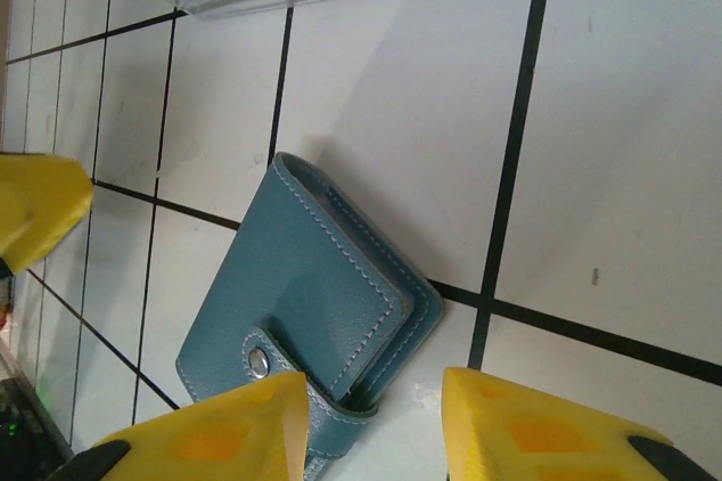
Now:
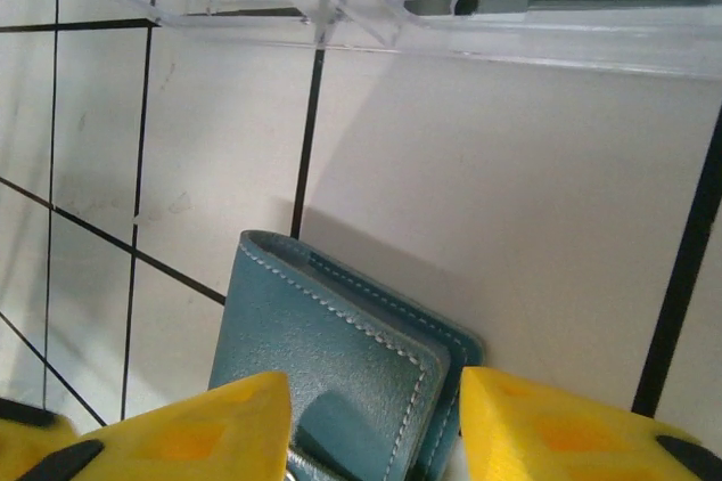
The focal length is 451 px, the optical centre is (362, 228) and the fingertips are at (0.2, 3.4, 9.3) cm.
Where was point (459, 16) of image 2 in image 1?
out of view
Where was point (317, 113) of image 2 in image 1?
[287, 59]
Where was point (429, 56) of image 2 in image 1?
out of view
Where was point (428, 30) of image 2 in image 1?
out of view
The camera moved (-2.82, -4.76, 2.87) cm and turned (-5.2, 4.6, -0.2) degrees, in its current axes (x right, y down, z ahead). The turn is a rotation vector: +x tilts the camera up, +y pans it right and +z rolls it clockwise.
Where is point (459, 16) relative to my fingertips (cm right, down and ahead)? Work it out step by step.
In image 1: out of view, so can't triangulate
Depth ~ 10.6 cm
Right of the camera = (x - centre x) * depth / focal length = (459 - 362) * 10.6 / 451 = 2.3 cm
Down from the camera = (y - centre y) * depth / focal length = (16 - 228) * 10.6 / 451 = -5.0 cm
From the fingertips = (right, down, depth) - fingertips = (2.3, -5.0, 10.6) - (0.2, 3.4, 9.3) = (2.1, -8.4, 1.3) cm
Between the fingers? no
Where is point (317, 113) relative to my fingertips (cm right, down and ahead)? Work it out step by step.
In image 1: (287, 59)
Lens distortion: small
Corrected for the turn = (287, 59) rotated by (5.2, -4.6, 0.2) degrees = (246, 7)
Disparity in y = 7 - 113 = -106 px
Pixels from centre = 7 - 228 = -221 px
Depth = (focal length * move down - pixels from centre * move ahead) / disparity = (451 * (-4.76) - (-221) * 2.87) / (-106) = (-2146.76 - (-634.27)) / (-106) = -1512.49 / (-106) = 14.3 cm
Right of the camera = (x - centre x) * depth / focal length = (317 - 362) * 14.3 / 451 = -1.4 cm
Down from the camera = (y - centre y) * depth / focal length = (113 - 228) * 14.3 / 451 = -3.6 cm
From the fingertips = (right, down, depth) - fingertips = (-1.4, -3.6, 14.3) - (0.2, 3.4, 9.3) = (-1.6, -7.0, 5.0) cm
Between the fingers? no
